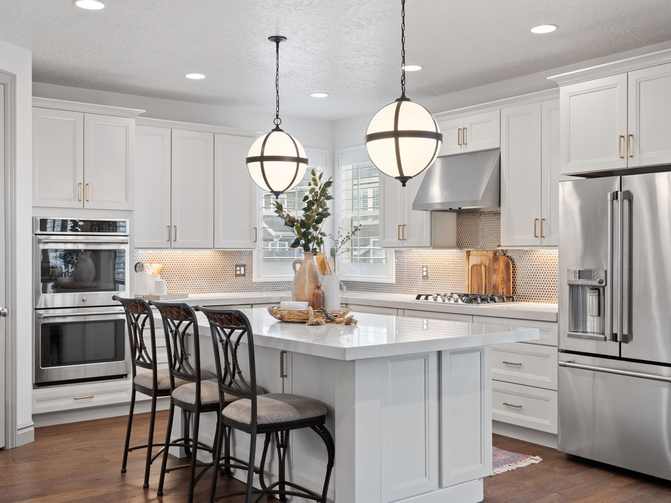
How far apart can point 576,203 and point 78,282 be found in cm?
359

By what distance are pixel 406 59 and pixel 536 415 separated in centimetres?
263

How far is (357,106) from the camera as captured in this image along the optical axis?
614cm

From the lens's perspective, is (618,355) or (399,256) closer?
(618,355)

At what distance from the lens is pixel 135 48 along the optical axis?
4395 millimetres

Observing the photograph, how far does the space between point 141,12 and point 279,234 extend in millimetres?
3146

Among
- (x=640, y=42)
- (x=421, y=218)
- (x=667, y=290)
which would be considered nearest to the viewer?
(x=667, y=290)

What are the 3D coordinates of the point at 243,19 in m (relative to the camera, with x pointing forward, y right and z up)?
(3.84, -0.54, 1.37)

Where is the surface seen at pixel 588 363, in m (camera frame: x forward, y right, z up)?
(3.95, 1.53, -0.68)

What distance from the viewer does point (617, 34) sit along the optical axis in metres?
4.11

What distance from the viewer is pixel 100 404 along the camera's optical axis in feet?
16.6

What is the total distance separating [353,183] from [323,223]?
567 mm

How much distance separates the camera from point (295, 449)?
321 centimetres

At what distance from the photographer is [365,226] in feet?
21.6

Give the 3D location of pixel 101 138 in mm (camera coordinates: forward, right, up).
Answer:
(5104, -1832, 888)

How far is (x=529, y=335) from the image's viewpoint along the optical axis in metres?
3.05

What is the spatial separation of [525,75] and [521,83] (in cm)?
7

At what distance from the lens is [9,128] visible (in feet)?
14.2

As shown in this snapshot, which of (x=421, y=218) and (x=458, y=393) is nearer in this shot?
(x=458, y=393)

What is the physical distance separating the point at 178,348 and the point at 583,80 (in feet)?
9.73

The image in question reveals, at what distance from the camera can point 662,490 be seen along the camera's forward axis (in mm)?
3527

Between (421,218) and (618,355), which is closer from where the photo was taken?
(618,355)

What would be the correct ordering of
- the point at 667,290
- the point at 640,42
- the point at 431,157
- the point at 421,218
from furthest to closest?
1. the point at 421,218
2. the point at 640,42
3. the point at 667,290
4. the point at 431,157
